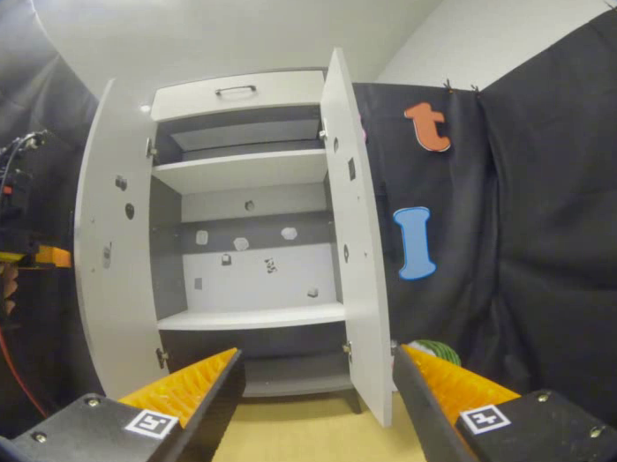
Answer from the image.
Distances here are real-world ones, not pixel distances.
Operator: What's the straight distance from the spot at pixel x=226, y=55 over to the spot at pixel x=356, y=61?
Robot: Somewhere around 122.4 centimetres.
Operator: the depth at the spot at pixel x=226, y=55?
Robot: Roughly 196.9 centimetres from the viewpoint.
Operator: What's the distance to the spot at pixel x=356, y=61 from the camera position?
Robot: 226.0 centimetres from the camera.
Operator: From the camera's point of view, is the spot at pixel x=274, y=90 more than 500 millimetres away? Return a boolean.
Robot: True
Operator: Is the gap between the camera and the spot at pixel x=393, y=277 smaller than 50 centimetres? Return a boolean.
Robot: False
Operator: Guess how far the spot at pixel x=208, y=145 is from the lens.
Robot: Close to 92.5 centimetres.
